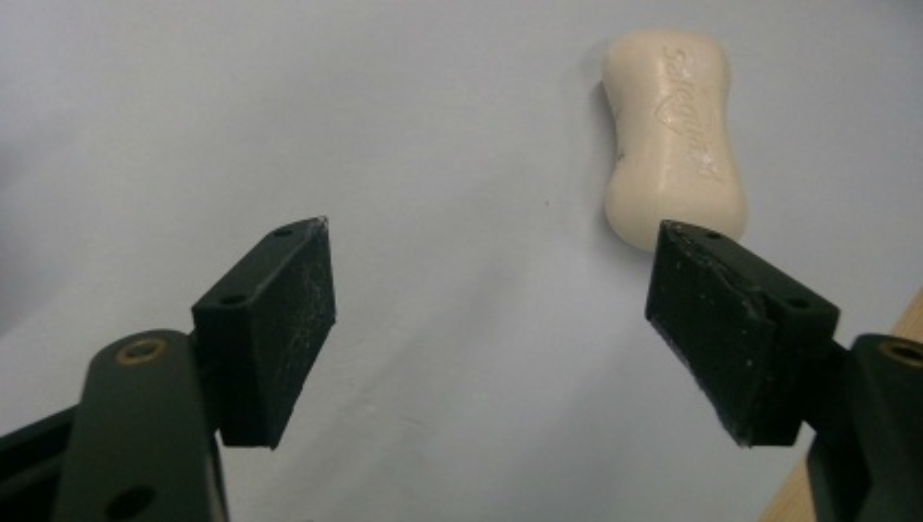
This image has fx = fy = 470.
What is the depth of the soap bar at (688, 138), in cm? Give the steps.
Actual size ≈ 3.9 cm
Endpoints: (616, 141), (727, 137)
Apparent size = sqrt((727 - 616)^2 + (141 - 137)^2) = 111 px
Depth = focal length * actual size / apparent size = 470 * 3.9 / 111 = 16.5 cm
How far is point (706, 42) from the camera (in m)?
0.183
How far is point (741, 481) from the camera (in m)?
0.164
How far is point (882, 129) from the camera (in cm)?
21.4
